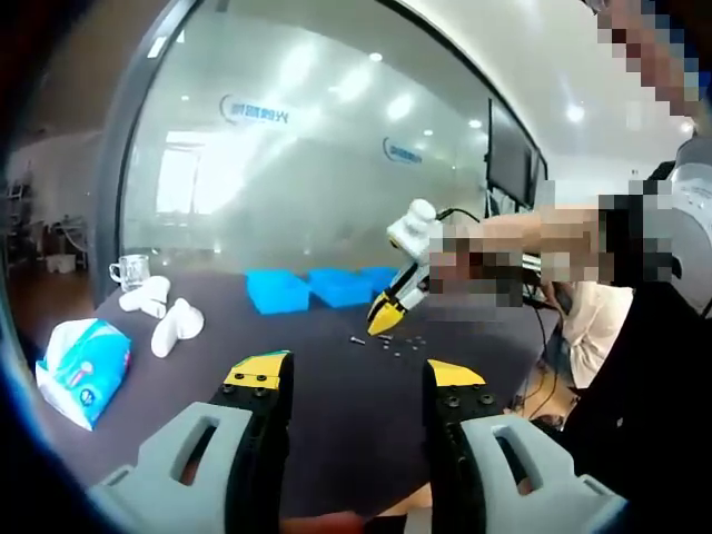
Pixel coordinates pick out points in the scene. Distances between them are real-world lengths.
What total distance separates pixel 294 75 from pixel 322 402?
2.997ft

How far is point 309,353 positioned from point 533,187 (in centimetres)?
147.2

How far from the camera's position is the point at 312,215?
2.586 ft

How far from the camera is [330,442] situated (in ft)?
0.544

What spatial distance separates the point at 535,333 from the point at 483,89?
5.967ft

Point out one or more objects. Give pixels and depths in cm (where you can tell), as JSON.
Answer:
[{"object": "bins", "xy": [276, 292], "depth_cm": 43.6}, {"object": "tissue pack", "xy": [78, 365]}, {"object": "glass wall", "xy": [302, 179]}, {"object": "glass mug", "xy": [129, 270]}, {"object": "scattered hardware", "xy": [397, 352], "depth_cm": 35.2}]

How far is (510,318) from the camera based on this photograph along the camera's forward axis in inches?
21.00

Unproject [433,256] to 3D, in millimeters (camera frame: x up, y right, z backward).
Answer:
(3, 99, -314)

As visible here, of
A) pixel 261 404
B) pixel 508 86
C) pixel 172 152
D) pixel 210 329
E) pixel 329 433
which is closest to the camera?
pixel 261 404

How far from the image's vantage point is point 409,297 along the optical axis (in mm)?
316

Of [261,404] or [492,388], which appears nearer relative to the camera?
[261,404]

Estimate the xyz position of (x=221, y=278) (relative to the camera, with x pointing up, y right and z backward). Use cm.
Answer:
(-5.9, -40.6, -60.0)

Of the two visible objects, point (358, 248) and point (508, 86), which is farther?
point (508, 86)

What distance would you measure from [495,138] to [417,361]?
868 millimetres

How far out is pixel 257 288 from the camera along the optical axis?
1.368 ft

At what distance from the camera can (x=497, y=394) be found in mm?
238

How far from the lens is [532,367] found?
0.958ft

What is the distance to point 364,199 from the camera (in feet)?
2.953
